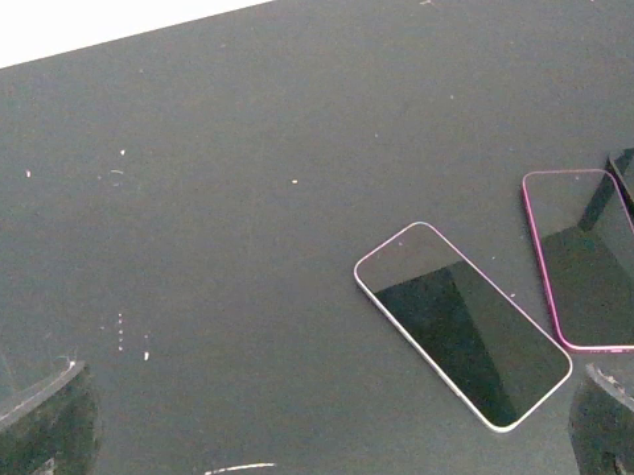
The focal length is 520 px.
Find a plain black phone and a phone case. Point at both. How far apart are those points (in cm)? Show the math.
Plain black phone: at (502, 364), depth ≈ 33.2 cm
Phone case: at (528, 203), depth ≈ 40.0 cm
Offset in the image plane ≈ 11.4 cm
Depth offset = 40.0 - 33.2 = 6.8 cm
Straight-line distance = √(offset in the image plane² + depth offset²) = √(11.4² + 6.8²) = 13.3 cm
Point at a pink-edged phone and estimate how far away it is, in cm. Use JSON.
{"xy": [604, 302], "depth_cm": 34.8}
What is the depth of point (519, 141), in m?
0.444
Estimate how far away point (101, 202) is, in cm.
43.8
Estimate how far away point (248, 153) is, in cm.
45.9
